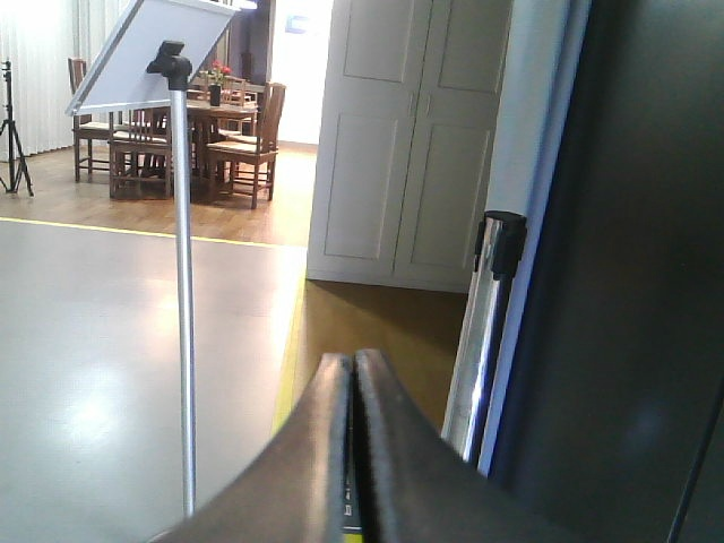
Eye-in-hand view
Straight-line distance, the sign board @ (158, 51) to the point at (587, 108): 78 cm.
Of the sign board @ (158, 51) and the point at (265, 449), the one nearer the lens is the point at (265, 449).
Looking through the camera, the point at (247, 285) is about 285 cm away.
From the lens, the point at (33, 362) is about 195 cm away.
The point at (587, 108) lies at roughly 108 cm from the camera.
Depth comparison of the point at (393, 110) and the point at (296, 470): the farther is the point at (393, 110).
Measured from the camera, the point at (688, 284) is 69 cm away.
